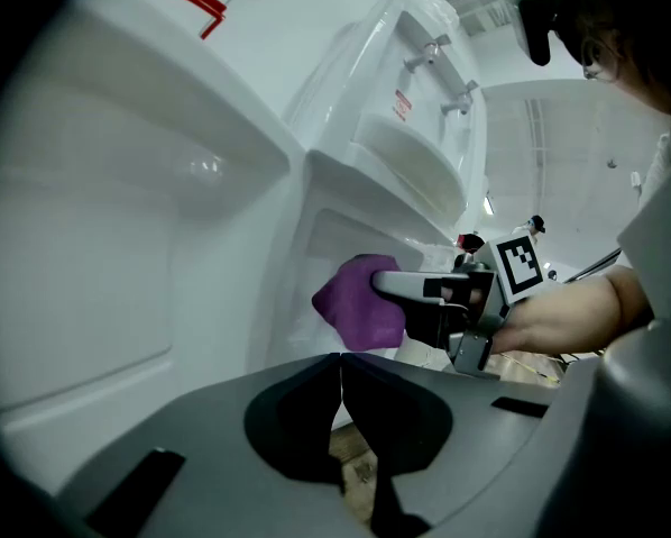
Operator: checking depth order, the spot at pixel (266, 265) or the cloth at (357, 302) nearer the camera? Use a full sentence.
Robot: Checking the spot at pixel (266, 265) against the cloth at (357, 302), the one with less depth is the spot at pixel (266, 265).
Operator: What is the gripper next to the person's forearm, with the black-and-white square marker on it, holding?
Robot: A purple cloth
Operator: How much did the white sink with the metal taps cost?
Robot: I can't tell its price from the photo.
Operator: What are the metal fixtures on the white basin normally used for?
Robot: Turning on and dispensing water
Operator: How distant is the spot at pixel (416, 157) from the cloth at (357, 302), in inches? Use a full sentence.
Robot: The direct distance between the cloth at (357, 302) and the spot at pixel (416, 157) works out to 6.2 inches.
